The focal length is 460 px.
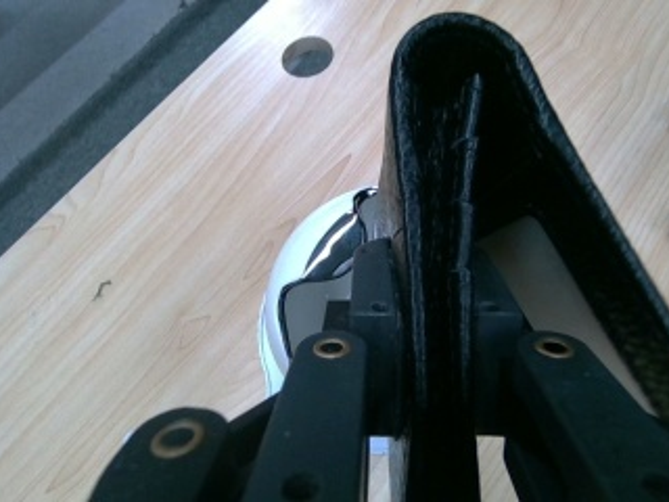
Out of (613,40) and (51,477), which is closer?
(51,477)

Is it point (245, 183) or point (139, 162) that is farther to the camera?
point (139, 162)

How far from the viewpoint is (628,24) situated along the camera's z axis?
377 mm

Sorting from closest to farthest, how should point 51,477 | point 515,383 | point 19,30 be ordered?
point 515,383 → point 51,477 → point 19,30

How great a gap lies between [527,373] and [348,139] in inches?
13.28

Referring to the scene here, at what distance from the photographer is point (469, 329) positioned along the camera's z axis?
7.9cm

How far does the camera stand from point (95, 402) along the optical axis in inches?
13.44

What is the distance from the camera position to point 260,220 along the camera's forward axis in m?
0.37

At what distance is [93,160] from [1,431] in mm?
995

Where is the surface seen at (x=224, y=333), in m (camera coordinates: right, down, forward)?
(-0.080, 0.061, 0.342)

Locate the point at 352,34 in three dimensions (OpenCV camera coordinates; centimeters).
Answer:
(1.7, -20.4, 42.6)

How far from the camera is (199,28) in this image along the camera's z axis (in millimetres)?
1301

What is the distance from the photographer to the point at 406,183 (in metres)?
0.09

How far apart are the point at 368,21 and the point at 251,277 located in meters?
0.27

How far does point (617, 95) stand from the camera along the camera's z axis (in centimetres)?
35.4

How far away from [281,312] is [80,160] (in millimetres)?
1187

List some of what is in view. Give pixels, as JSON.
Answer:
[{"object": "wallet", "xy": [469, 189]}]

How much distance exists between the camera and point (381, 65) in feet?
1.33
